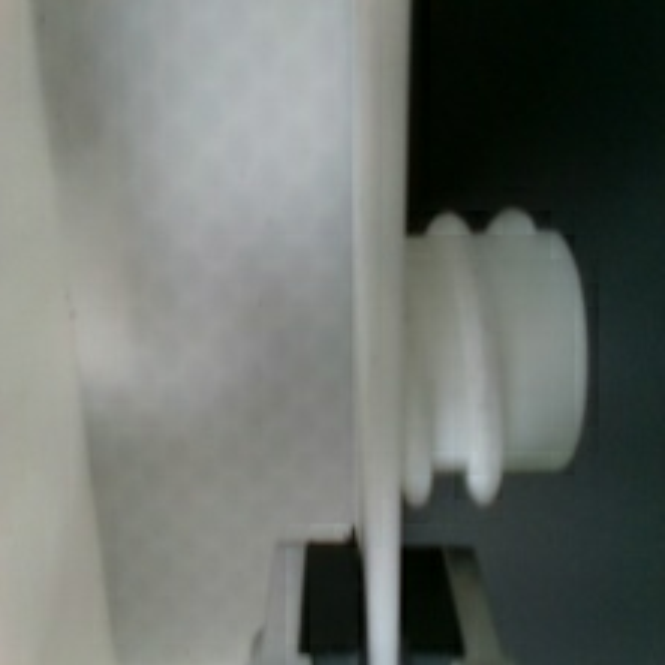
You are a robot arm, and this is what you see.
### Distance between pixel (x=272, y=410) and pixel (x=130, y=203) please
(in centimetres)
I'd say 3.7 cm.

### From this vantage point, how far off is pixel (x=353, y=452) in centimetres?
The depth is 10.5 cm.

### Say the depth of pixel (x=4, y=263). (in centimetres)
Depth: 8.2 cm.

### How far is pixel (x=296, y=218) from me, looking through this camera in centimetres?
Looks like 9.6 cm.

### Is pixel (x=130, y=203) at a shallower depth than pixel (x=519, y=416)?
no

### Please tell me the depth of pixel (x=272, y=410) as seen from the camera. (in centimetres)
It's about 10.4 cm away.

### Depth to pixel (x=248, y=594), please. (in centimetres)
About 11.3 cm from the camera.

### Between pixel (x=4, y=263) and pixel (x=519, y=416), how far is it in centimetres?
They're about 8.5 cm apart.

